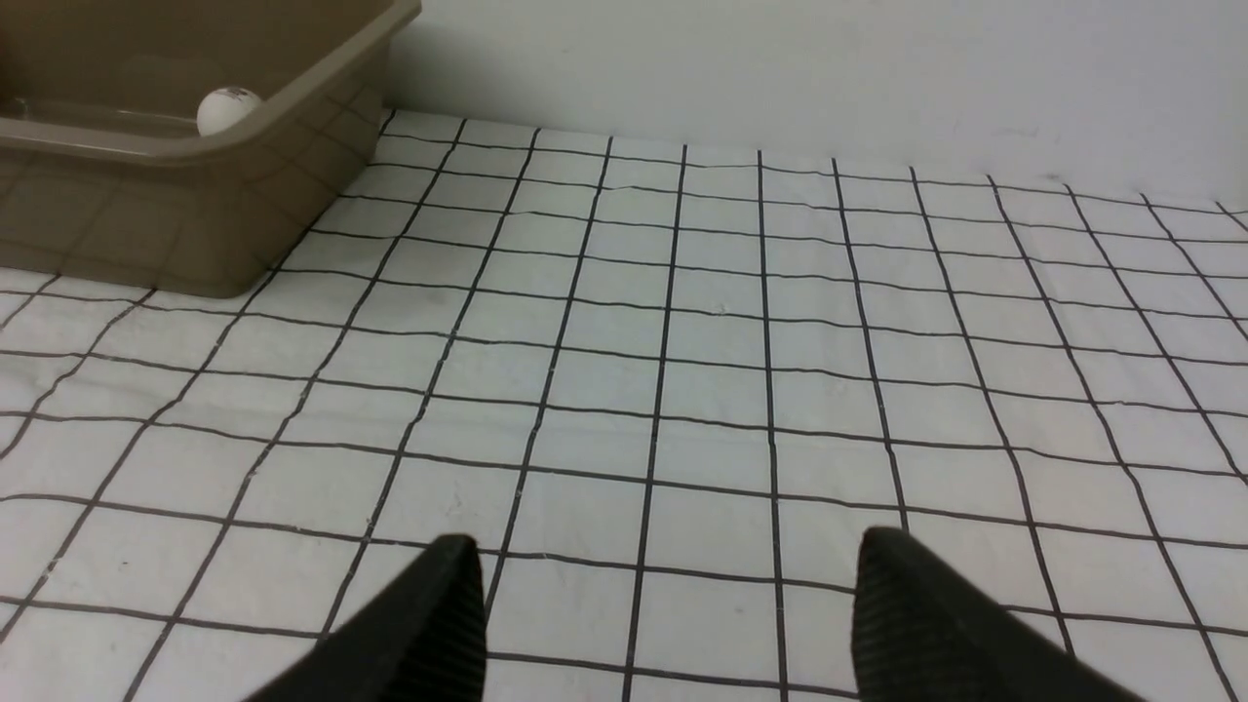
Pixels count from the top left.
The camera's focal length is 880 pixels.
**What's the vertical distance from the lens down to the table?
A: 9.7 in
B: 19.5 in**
A

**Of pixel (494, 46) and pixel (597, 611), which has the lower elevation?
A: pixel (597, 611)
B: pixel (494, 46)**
A

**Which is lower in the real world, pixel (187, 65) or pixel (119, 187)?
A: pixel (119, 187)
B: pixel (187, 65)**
B

